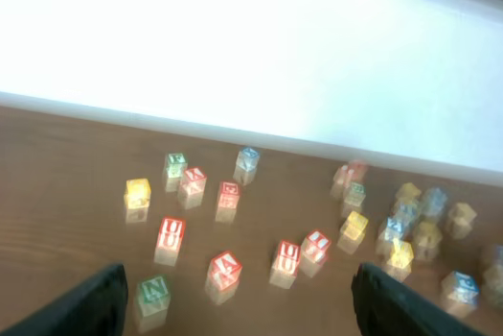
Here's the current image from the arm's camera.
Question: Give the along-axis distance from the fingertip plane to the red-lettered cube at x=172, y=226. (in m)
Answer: Looks like 0.262 m.

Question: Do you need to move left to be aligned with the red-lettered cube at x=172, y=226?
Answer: Yep

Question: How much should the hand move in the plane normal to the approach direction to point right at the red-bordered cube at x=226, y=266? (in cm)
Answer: Move the gripper 1.3 cm left and 20.0 cm down.

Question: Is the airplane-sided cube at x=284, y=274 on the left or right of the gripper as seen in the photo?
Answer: Right, that's it.

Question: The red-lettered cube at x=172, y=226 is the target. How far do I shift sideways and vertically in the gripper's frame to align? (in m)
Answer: Aligning the claw with the red-lettered cube at x=172, y=226 in the gripper frame takes 0.085 m left and 0.172 m down.

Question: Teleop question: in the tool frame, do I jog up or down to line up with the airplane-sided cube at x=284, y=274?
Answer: Move the gripper down.

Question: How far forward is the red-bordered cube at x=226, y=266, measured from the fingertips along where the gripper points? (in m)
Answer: 0.219 m forward.

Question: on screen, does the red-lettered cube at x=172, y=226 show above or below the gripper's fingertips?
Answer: The red-lettered cube at x=172, y=226 appears above the gripper's fingertips in the picture.

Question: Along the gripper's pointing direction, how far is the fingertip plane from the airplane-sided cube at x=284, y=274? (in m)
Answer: Approximately 0.251 m.

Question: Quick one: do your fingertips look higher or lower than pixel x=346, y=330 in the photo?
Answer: In the photo, the fingertips appear higher than pixel x=346, y=330.

